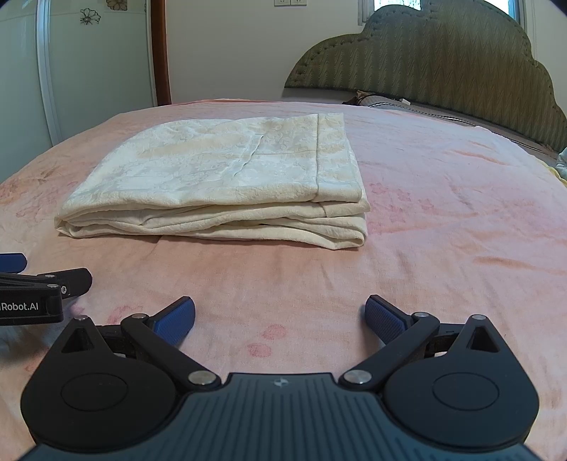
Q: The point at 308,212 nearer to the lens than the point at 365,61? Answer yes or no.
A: yes
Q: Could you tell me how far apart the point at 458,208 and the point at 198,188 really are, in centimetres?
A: 25.2
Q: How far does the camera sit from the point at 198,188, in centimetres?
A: 19.0
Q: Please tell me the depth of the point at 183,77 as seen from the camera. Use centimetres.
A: 129.2
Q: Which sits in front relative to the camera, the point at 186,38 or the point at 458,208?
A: point at 458,208
